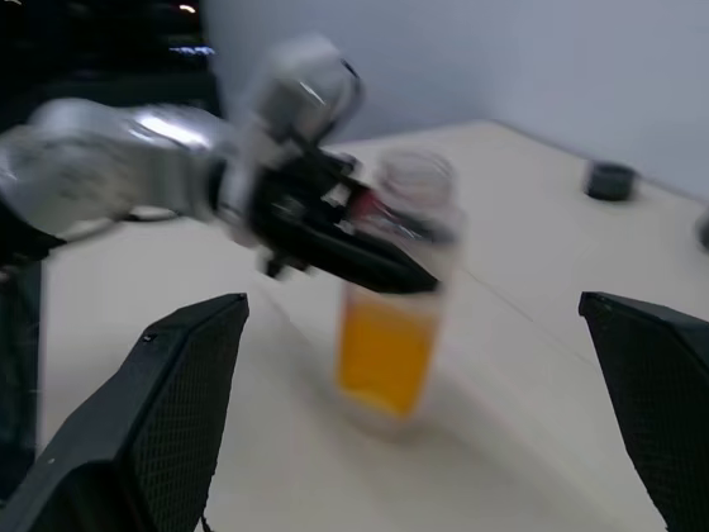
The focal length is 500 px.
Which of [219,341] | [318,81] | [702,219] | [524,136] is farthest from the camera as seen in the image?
[524,136]

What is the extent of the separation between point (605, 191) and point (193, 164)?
54.5 cm

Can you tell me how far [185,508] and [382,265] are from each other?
0.561ft

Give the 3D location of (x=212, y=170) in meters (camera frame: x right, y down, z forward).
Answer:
(-0.082, -0.055, 0.287)

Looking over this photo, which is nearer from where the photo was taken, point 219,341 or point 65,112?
point 219,341

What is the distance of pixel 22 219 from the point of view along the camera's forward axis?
0.923ft

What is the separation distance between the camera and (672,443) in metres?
0.072

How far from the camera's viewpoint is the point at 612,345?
0.090m

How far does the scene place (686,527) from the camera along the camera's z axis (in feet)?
0.229

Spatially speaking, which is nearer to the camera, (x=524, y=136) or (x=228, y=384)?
(x=228, y=384)

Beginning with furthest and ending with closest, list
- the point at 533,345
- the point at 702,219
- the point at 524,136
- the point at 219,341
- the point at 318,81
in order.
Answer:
the point at 524,136, the point at 702,219, the point at 533,345, the point at 318,81, the point at 219,341

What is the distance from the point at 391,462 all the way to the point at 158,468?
0.272 metres

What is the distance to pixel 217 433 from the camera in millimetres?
83

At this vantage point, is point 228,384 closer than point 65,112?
Yes

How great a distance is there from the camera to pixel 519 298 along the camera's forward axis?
1.502 feet

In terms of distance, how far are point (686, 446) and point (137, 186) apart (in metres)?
0.293

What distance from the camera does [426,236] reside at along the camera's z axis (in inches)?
9.20

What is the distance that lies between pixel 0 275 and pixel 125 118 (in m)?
0.121

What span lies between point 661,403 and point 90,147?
0.290m

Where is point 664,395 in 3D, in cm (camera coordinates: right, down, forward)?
(4.7, 2.0, 7.4)

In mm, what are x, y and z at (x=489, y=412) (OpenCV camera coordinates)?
(94, 101, 344)

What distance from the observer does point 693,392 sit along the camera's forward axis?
0.068 metres

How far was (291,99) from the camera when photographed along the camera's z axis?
0.764 ft
